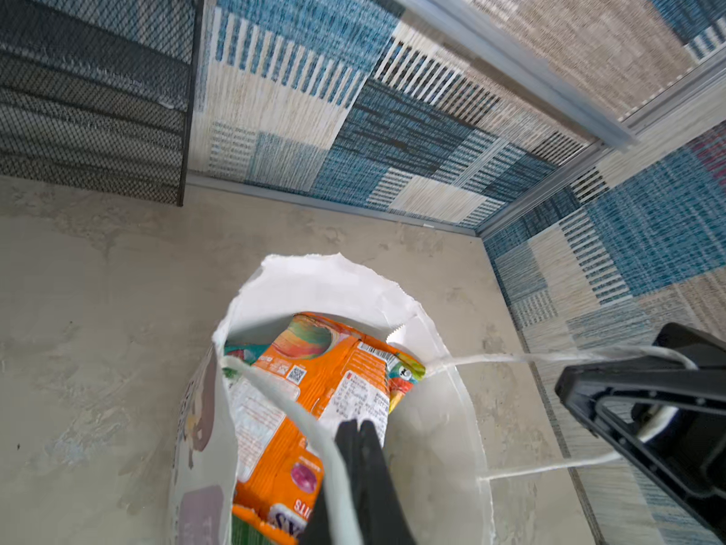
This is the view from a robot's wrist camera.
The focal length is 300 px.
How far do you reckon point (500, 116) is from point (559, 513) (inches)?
29.0
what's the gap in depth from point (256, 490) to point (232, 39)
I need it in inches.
7.6
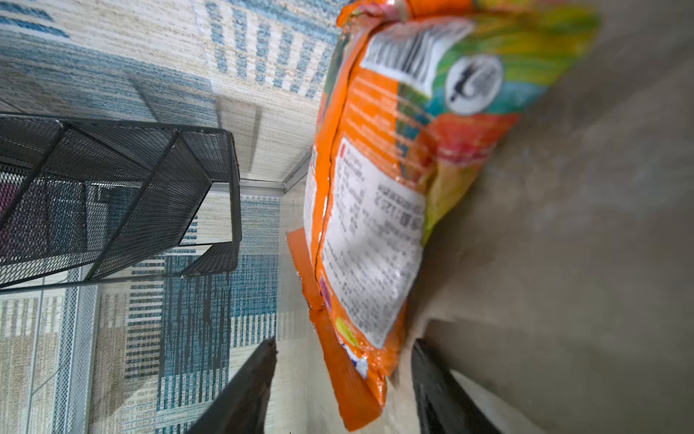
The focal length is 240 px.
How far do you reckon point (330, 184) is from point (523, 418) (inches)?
3.5
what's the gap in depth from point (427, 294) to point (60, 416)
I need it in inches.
14.3
